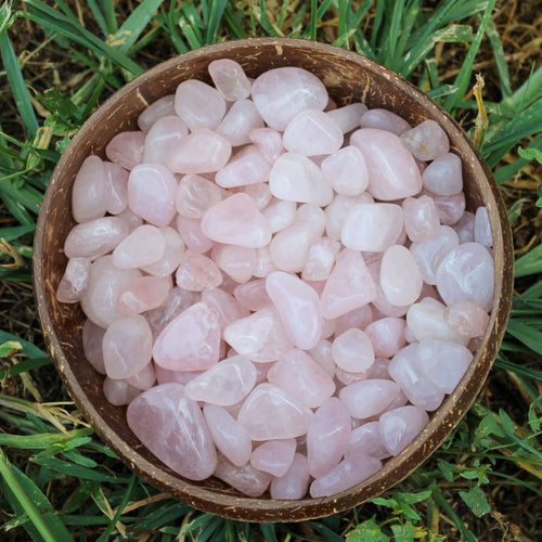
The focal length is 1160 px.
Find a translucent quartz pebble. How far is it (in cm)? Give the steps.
Location: (173, 430)
Endpoints: (143, 391), (209, 475)
Span in pixels = √((209 − 143)² + (475 − 391)²) = 107 px
Physical span ≈ 2.7 cm
Depth = focal length × physical span / span in pixels = 1160 × 2.7 / 107 = 29.3 cm
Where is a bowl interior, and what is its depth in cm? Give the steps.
Location: (69, 318)
Endpoints: (160, 487), (346, 51)
Span in pixels = √((346 − 160)² + (487 − 51)²) = 474 px
Physical span ≈ 12.2 cm
Depth = focal length × physical span / span in pixels = 1160 × 12.2 / 474 = 29.9 cm
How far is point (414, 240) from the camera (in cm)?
30.4
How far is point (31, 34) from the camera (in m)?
0.36
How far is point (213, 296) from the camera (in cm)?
30.4
